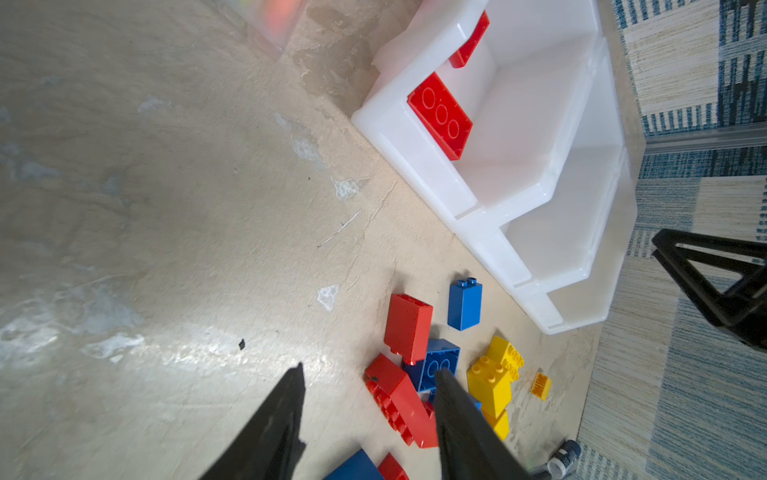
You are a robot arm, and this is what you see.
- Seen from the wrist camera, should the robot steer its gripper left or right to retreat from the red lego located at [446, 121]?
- left
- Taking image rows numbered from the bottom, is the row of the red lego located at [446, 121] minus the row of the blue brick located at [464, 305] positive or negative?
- positive
